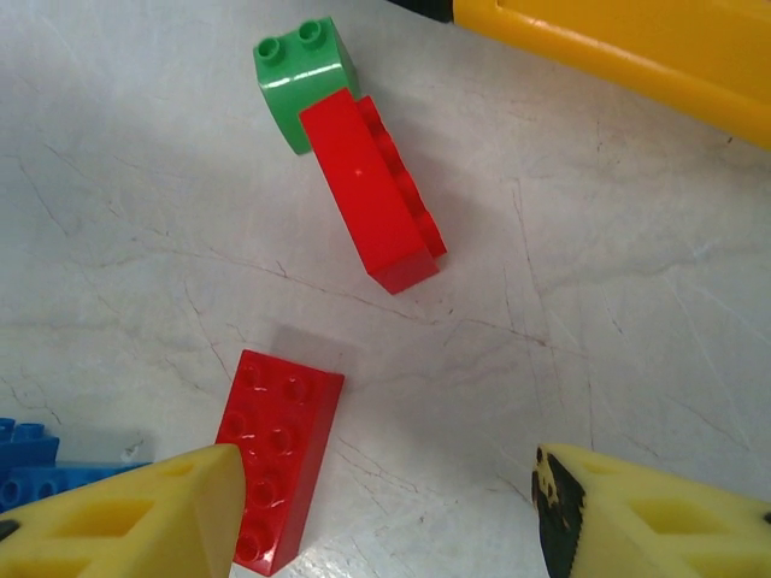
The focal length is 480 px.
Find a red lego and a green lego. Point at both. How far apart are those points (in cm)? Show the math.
Red lego: pixel (394, 234), depth ≈ 14.1 cm
Green lego: pixel (304, 65), depth ≈ 16.6 cm
Difference across the image ≈ 7.0 cm
Depth difference = 16.6 − 14.1 = 2.5 cm
Distance = √(difference across the image² + depth difference²) = √(7.0² + 2.5²) = 7.4 cm
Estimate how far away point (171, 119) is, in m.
0.215
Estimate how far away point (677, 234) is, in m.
0.149
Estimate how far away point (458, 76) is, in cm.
18.2
